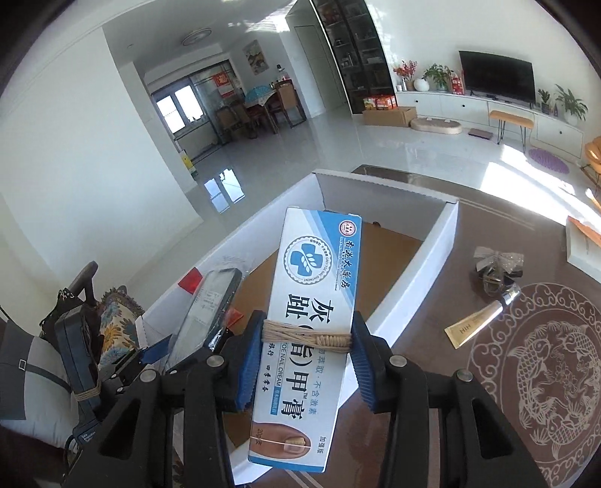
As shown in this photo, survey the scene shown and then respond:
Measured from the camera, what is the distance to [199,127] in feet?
13.579

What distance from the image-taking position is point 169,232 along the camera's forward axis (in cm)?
171.5

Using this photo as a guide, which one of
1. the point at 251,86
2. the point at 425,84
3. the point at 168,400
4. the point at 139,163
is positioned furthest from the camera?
the point at 251,86

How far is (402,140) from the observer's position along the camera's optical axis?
2.009m

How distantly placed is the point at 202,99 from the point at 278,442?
220.30 inches

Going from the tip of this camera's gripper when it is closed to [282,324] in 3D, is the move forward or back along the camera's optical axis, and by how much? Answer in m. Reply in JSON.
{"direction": "back", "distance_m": 0.025}

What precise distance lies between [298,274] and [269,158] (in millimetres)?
2988

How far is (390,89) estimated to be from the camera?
2.237 metres

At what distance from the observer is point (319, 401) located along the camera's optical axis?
3.77 inches

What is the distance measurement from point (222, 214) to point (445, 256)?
6.578 ft

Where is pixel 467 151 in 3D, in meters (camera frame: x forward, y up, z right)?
(1.521, 0.951, 1.464)

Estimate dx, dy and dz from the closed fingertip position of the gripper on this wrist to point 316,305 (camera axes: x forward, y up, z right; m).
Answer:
(-0.022, 0.014, 0.005)

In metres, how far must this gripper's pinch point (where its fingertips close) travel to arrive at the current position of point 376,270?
0.259

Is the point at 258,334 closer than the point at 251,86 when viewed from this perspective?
Yes

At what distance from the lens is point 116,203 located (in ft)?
4.309

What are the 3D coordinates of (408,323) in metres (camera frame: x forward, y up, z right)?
(0.284, -0.089, 0.142)

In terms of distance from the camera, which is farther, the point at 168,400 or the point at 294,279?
the point at 294,279

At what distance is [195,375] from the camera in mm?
66

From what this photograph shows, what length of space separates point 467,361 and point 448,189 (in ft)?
1.316

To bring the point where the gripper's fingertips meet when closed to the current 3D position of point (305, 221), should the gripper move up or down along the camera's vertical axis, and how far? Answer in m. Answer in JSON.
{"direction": "up", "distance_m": 0.055}

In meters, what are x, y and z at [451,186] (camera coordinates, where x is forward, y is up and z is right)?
(0.461, 0.173, 0.360)

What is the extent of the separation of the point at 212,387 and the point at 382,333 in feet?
0.594

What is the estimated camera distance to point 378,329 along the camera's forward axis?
0.637 ft

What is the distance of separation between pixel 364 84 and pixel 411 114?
0.900 metres

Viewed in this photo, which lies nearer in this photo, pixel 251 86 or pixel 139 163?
pixel 139 163

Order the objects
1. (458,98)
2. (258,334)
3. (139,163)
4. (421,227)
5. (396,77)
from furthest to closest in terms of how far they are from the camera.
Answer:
(396,77) → (458,98) → (139,163) → (421,227) → (258,334)

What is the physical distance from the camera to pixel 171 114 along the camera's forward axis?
361.6cm
